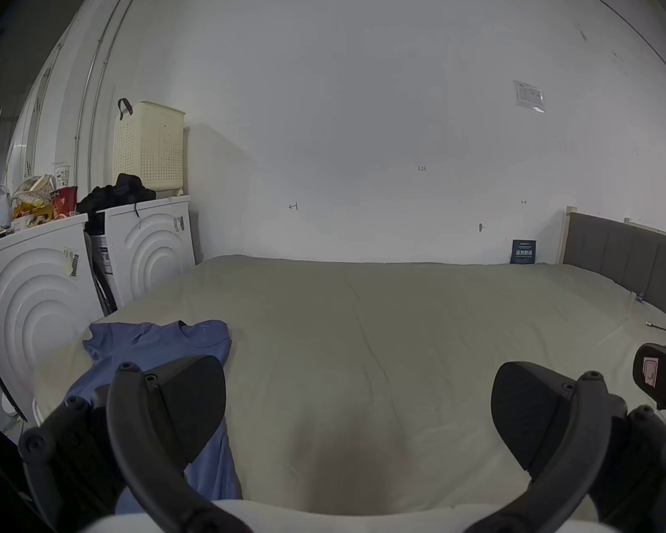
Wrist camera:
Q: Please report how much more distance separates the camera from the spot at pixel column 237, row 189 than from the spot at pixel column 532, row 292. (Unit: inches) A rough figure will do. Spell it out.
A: Twenty-one inches
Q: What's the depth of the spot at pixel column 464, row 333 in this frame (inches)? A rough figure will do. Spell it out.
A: Twenty-one inches
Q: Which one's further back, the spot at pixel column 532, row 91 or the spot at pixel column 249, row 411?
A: The spot at pixel column 532, row 91
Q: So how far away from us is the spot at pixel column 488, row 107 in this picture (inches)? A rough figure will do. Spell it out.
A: Thirty-four inches
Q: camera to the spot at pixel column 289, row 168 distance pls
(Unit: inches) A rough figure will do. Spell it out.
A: Forty-four inches
